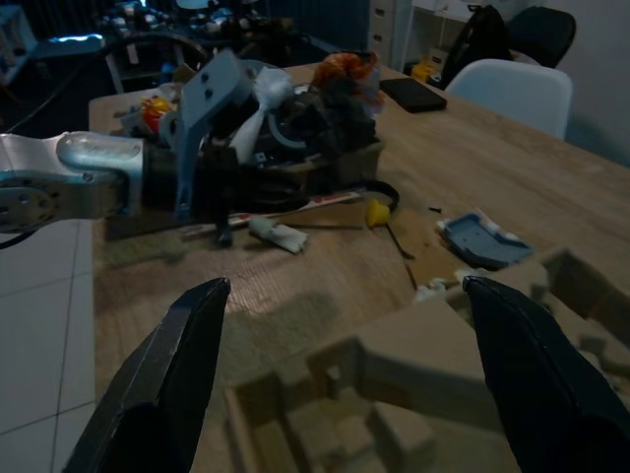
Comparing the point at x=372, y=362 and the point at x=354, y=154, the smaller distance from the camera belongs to the point at x=372, y=362.
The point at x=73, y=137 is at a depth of 282 millimeters.
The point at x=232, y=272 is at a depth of 379 millimeters.
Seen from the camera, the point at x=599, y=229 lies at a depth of 435 millimeters.
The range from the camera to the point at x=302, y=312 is 335 millimeters.
